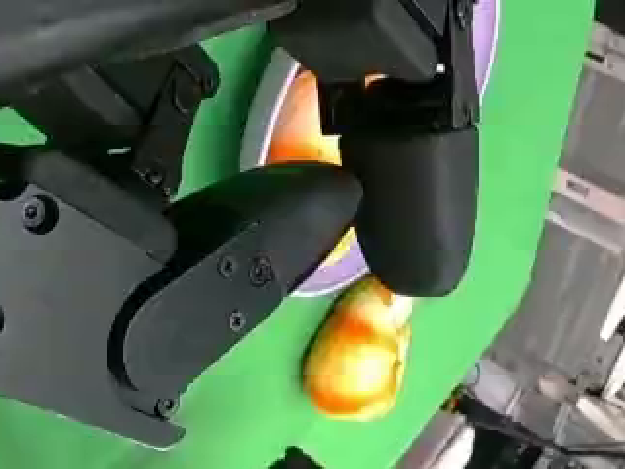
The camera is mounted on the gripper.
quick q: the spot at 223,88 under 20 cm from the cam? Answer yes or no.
No.
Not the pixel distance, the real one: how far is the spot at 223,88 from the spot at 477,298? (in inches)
20.1 in.
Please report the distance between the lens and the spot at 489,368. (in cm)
318.5 cm.
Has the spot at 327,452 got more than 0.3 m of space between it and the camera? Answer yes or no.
Yes.
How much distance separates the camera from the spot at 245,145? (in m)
0.320 m.
